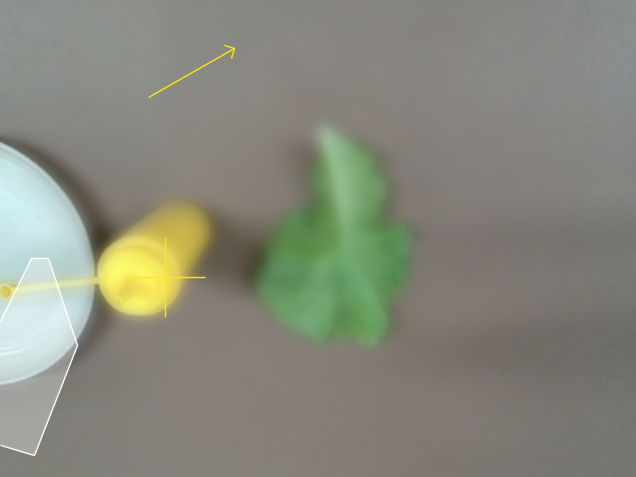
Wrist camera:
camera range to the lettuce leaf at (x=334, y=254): 49.1cm
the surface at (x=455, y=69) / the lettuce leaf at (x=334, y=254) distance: 16.1cm
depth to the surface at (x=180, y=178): 50.1cm
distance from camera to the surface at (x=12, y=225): 50.4cm
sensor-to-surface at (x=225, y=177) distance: 50.1cm
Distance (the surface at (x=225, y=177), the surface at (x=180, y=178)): 3.4cm
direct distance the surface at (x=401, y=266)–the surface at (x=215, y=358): 17.0cm
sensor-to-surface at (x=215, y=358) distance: 53.1cm
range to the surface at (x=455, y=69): 48.4cm
